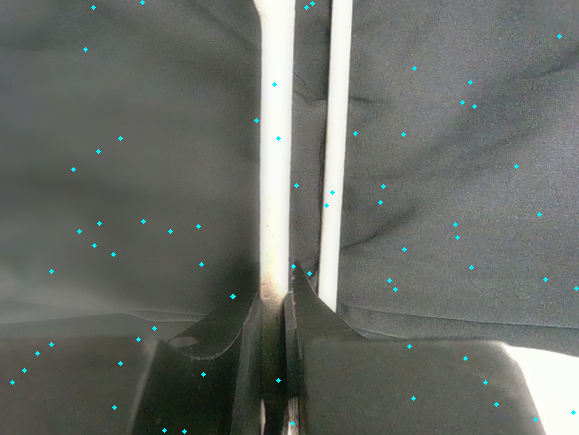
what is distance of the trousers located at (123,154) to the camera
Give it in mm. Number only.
140

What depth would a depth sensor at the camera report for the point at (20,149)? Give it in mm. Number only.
139

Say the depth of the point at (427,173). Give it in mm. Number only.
139

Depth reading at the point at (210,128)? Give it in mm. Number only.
137

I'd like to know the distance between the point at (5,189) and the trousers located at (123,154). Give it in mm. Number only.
46

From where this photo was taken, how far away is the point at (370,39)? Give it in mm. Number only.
125

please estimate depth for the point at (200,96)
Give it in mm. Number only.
135

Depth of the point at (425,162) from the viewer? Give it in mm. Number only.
139

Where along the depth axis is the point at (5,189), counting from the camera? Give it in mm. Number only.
139

